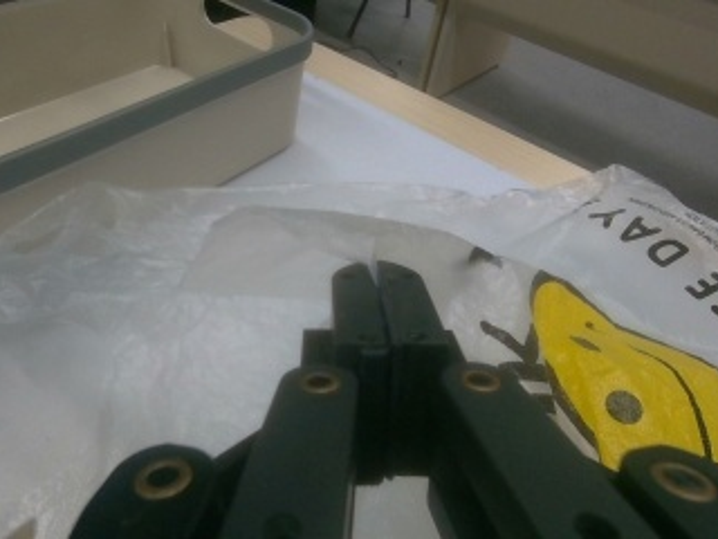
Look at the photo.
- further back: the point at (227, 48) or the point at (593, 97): The point at (593, 97)
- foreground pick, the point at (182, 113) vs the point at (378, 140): The point at (182, 113)
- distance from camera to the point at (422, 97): 51.4 cm
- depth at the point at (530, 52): 235.5 cm
